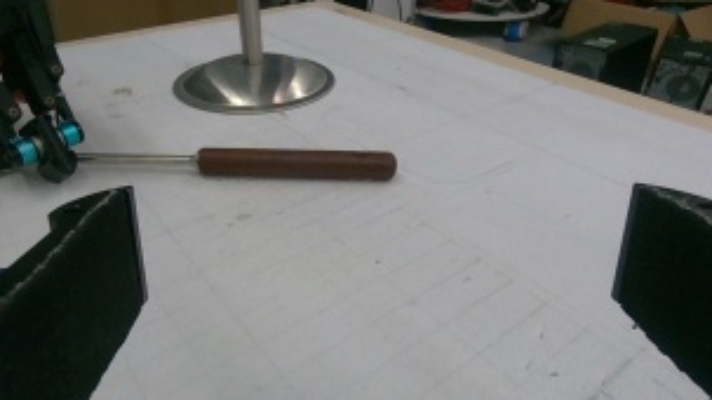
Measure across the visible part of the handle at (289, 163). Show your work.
Actual span ~ 12.4 cm
Endpoints: (198, 161), (395, 167)
Span in pixels = sqrt((395 - 198)**2 + (167 - 161)**2) = 197 px
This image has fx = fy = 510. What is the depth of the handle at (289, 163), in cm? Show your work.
Depth = focal length * actual span / span in pixels = 510 * 12.4 / 197 = 32.1 cm
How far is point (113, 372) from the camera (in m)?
0.200
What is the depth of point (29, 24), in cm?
30.6
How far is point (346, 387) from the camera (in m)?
0.195
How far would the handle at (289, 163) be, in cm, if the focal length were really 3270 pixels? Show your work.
Depth = focal length * actual span / span in pixels = 3270 * 12.4 / 197 = 205.8 cm
